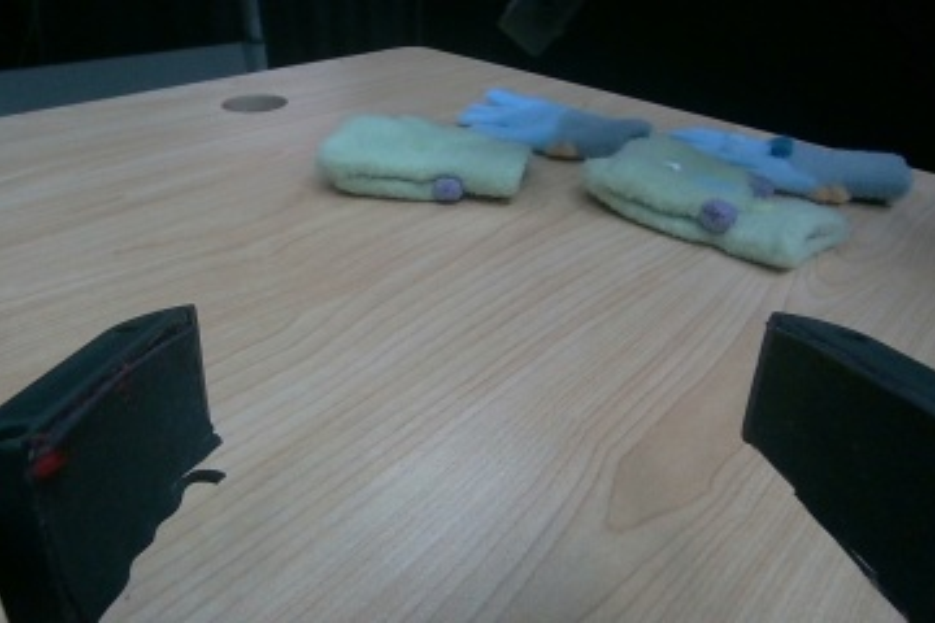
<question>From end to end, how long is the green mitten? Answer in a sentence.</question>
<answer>The maximum extent of the green mitten is roughly 10.8 centimeters.</answer>
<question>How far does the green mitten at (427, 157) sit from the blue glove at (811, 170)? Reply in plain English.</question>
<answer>Straight-line distance, the blue glove to the green mitten: 22.2 centimeters.</answer>
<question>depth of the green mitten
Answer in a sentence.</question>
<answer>The scene depth at the green mitten is 29.7 centimeters.</answer>
